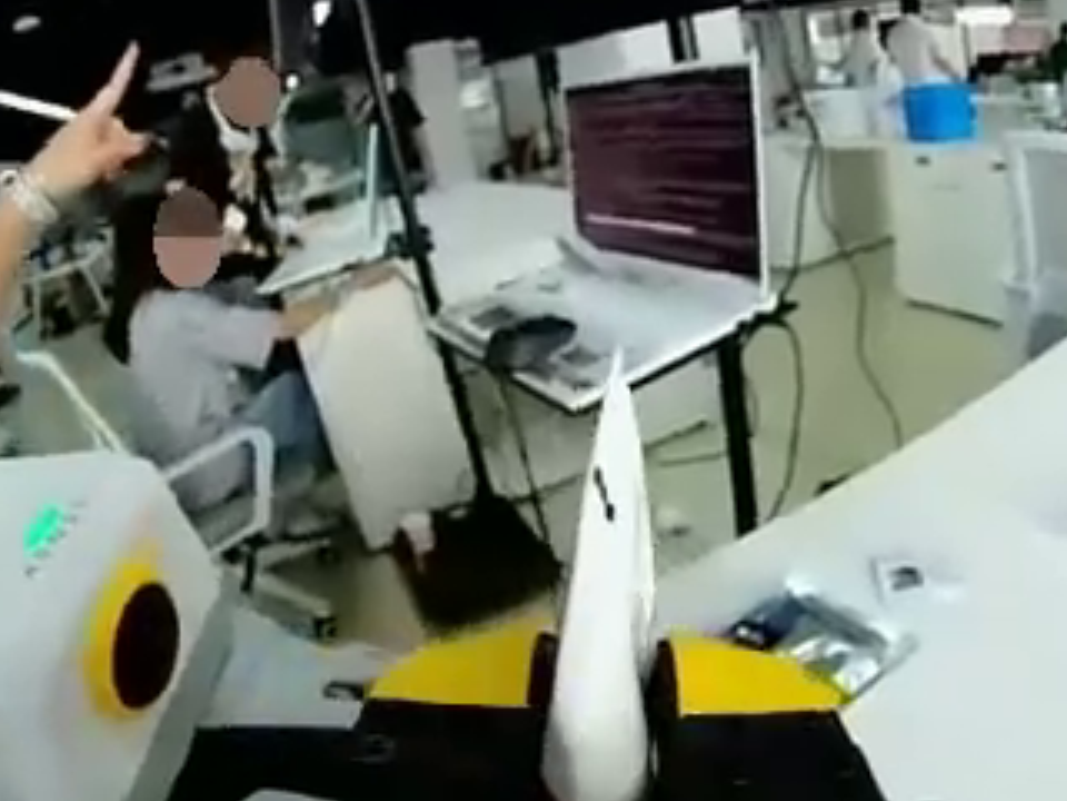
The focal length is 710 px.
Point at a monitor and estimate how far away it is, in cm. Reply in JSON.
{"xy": [665, 141], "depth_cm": 75.2}
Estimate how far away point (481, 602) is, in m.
1.500
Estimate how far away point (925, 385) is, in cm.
229.9
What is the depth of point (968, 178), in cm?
253.3
